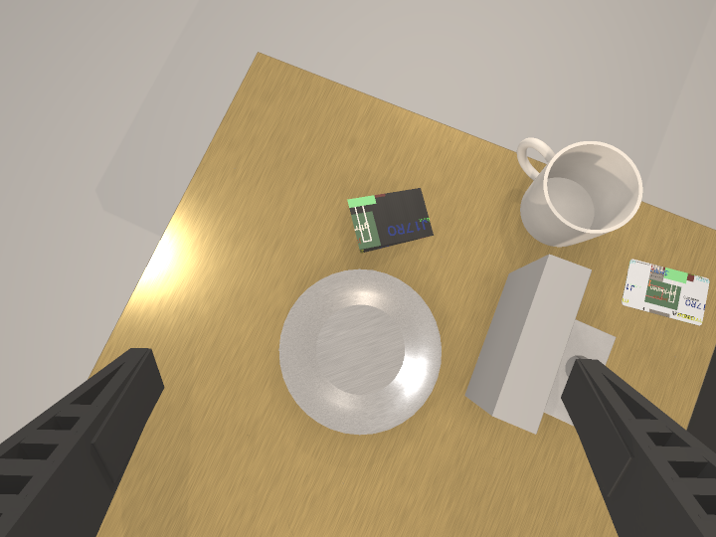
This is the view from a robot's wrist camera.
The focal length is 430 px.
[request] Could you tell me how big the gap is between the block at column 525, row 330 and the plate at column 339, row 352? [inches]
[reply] around 1.5 inches
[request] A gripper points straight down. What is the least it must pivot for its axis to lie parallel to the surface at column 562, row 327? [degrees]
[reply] around 90°
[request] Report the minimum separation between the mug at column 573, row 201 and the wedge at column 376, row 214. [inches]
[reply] around 4.0 inches
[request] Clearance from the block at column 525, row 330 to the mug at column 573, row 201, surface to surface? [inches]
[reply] around 1.7 inches
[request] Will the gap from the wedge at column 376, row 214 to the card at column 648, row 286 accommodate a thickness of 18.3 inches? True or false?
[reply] false
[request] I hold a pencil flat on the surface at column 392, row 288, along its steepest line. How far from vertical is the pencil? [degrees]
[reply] around 62°
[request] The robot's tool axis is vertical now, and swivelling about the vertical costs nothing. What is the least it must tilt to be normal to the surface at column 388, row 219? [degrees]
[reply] around 15°
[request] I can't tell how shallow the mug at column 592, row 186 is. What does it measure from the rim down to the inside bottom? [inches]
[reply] around 3.1 inches
